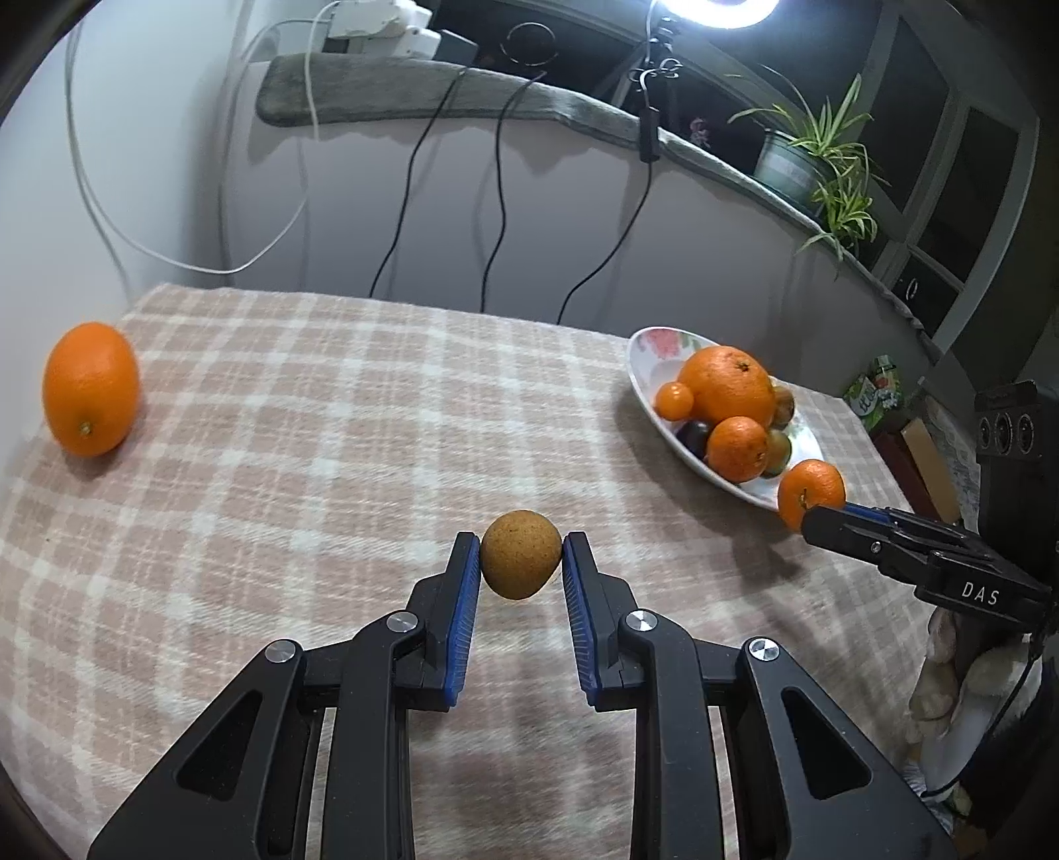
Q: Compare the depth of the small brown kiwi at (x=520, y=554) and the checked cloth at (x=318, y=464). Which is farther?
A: checked cloth
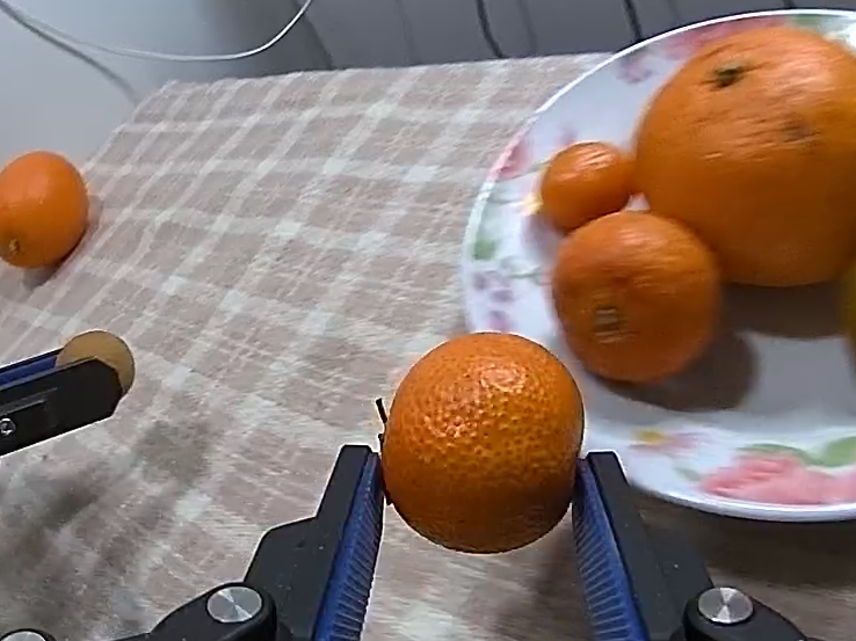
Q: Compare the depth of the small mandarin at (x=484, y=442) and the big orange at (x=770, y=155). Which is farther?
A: big orange
